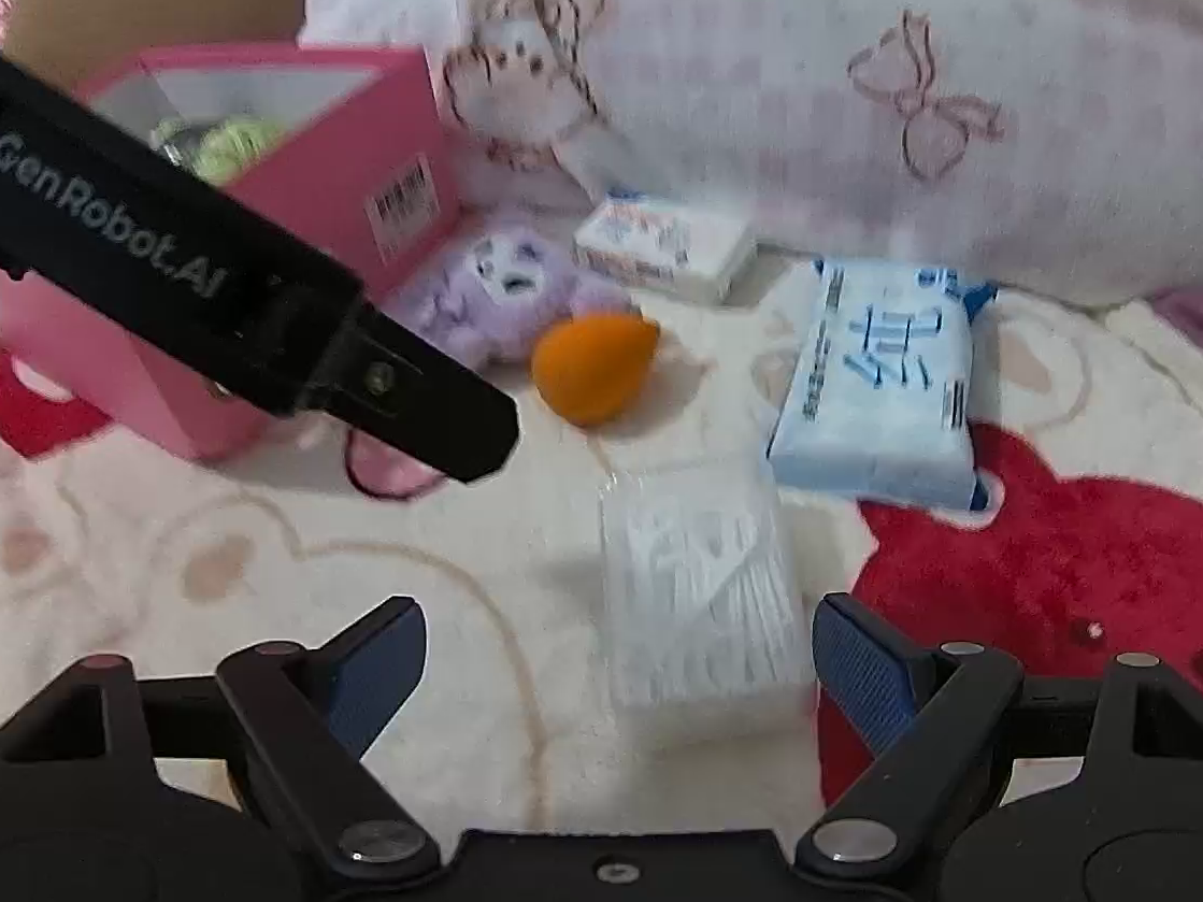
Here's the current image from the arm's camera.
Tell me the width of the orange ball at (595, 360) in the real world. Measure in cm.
roughly 4.5 cm
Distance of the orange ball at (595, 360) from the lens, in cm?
The depth is 30.8 cm.
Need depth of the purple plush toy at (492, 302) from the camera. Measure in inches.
Close to 13.1 in.
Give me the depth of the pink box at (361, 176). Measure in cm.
35.1 cm from the camera.
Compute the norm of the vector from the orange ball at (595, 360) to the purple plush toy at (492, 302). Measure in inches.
Around 2.2 in, point to point.
